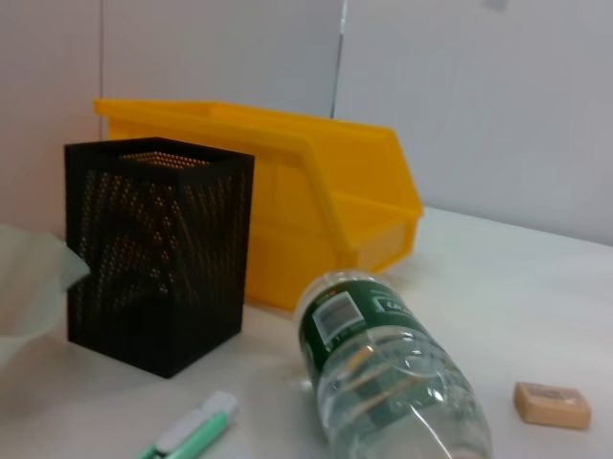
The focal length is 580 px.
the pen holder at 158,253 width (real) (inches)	3.5
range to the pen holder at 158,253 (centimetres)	28.6
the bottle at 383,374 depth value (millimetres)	222
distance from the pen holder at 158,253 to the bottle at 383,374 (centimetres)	12.7
